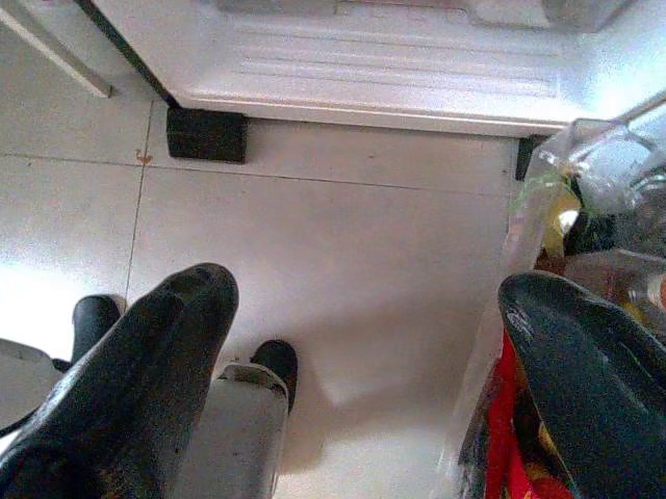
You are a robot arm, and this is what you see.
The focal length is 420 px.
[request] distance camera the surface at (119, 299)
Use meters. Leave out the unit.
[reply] 0.63
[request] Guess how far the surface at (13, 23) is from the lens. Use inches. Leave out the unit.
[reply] 19
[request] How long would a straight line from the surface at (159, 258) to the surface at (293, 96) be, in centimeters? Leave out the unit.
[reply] 31
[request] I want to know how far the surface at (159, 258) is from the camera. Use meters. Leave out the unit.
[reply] 0.64
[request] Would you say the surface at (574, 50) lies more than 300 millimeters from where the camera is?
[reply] Yes
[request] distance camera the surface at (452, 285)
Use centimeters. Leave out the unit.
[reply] 64
